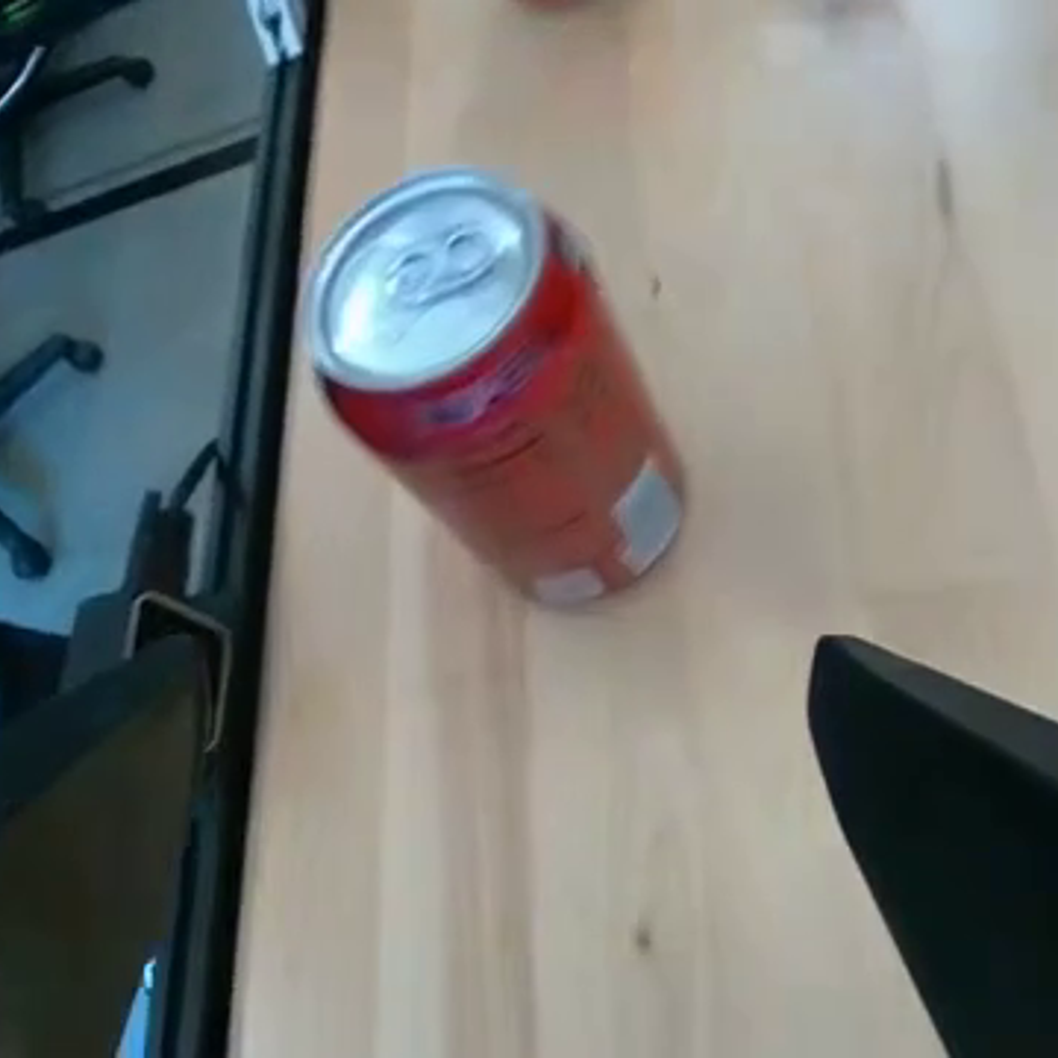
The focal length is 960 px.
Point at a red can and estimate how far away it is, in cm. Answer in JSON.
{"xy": [474, 365], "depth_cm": 18.2}
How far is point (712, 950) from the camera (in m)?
0.23
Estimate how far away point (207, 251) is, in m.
1.75
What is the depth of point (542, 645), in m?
0.28
